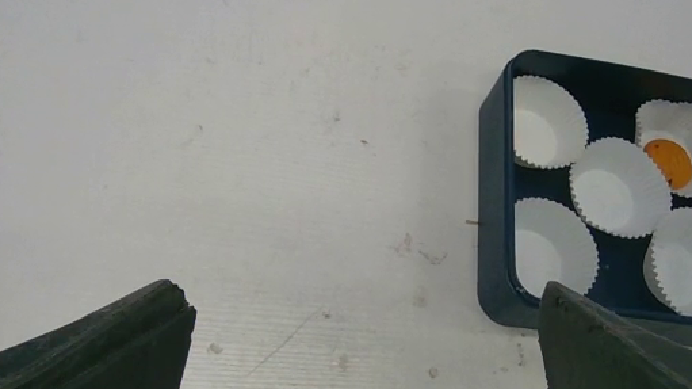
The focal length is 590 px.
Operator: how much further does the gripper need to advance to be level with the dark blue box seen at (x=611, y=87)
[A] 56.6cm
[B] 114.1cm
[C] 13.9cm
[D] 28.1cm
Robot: D
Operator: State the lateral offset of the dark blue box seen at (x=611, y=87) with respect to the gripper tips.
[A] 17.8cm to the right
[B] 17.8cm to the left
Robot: A
